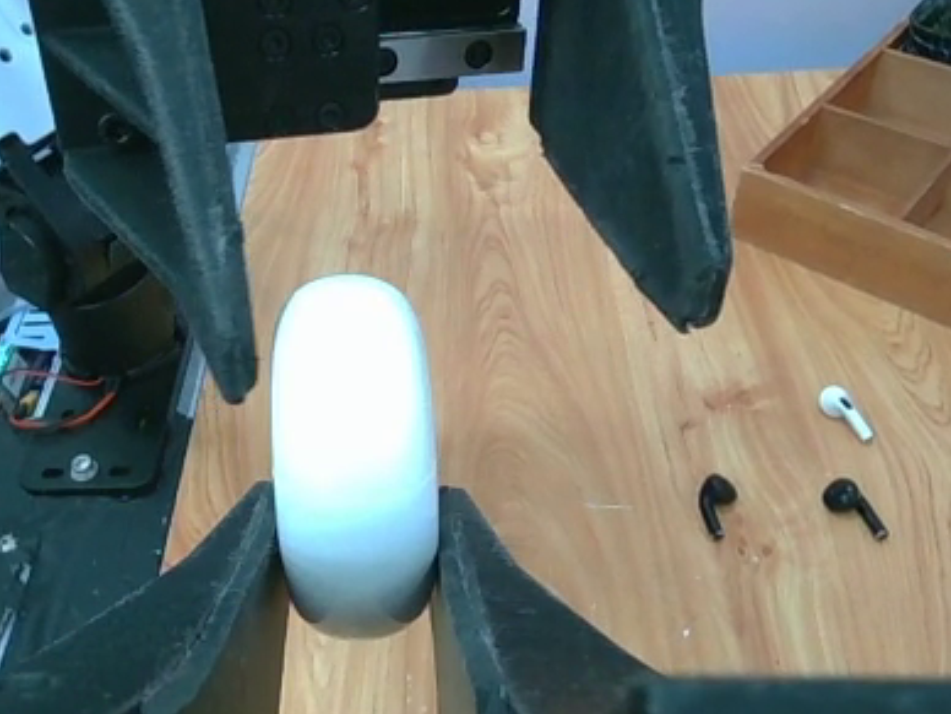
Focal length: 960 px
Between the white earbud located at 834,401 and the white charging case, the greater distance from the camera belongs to the white earbud.
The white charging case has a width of 19 millimetres.
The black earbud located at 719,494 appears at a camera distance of 443 millimetres.
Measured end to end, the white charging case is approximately 46 millimetres.
